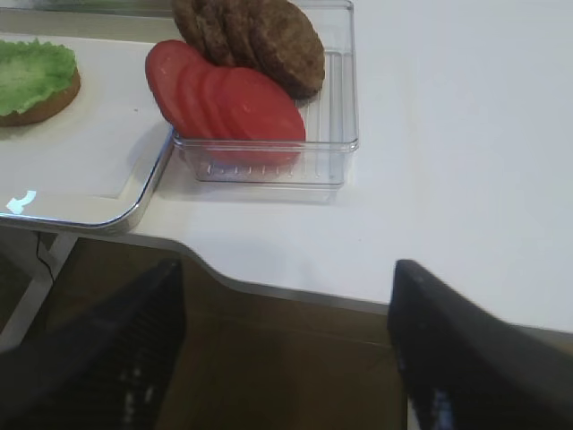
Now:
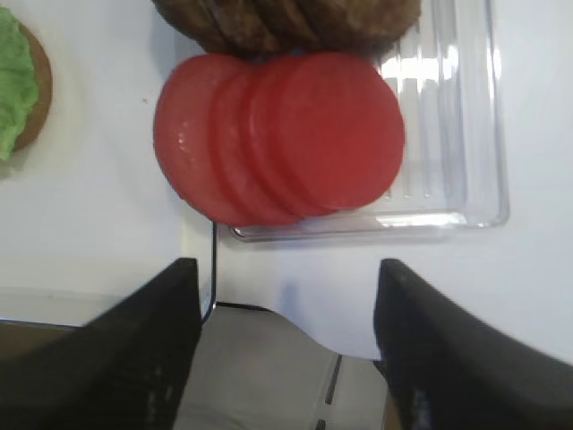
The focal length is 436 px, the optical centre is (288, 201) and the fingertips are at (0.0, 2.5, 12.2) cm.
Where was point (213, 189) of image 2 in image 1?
[173, 96]
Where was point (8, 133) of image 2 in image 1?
[32, 98]
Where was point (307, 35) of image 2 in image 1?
[252, 57]
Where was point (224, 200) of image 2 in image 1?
[177, 106]
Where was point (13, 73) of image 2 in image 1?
[57, 77]
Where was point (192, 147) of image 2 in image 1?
[168, 71]
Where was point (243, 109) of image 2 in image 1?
[205, 75]
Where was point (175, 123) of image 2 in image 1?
[161, 57]
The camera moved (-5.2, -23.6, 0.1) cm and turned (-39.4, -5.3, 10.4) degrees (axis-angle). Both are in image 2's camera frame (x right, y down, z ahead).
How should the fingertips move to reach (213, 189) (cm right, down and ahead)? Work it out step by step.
In image 1: (173, 96)
Lens distortion: small
Corrected for the turn = (173, 96) rotated by (39.4, 5.3, -10.4) degrees = (102, -319)
Shift in y = -319 - 189 = -508 px
Pixels from centre = -319 - 201 = -520 px
Depth = (focal length × move down - pixels from centre × move ahead) / shift = (436 × (-23.6) - (-520) × 0.1) / (-508) = (-10289.6 - (-52)) / (-508) = -10237.6 / (-508) = 20.2 cm
Right of the camera = (x - centre x) × depth / focal length = (213 - 288) × 20.2 / 436 = -3.5 cm
Down from the camera = (y - centre y) × depth / focal length = (189 - 201) × 20.2 / 436 = -0.6 cm
Offset = (right, down, depth) - fingertips = (-3.5, -0.6, 20.2) - (0.0, 2.5, 12.2) = (-3.5, -3.1, 8.0) cm
Would closing now pinch that exact spot? no
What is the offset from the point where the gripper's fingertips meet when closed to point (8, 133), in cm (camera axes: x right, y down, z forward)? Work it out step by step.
In image 1: (32, 98)
Lens distortion: small
Corrected for the turn = (32, 98) rotated by (39.4, 5.3, -10.4) degrees = (-80, -254)
Shift in y = -254 - 133 = -387 px
Pixels from centre = -254 - 201 = -455 px
Depth = (focal length × move down - pixels from centre × move ahead) / shift = (436 × (-23.6) - (-455) × 0.1) / (-387) = (-10289.6 - (-45.5)) / (-387) = -10244.1 / (-387) = 26.5 cm
Right of the camera ≈ -16.8 cm
Down from the camera ≈ -4.1 cm
Offset = (right, down, depth) - fingertips = (-16.8, -4.1, 26.5) - (0.0, 2.5, 12.2) = (-16.8, -6.6, 14.3) cm
Would closing now pinch that exact spot? no
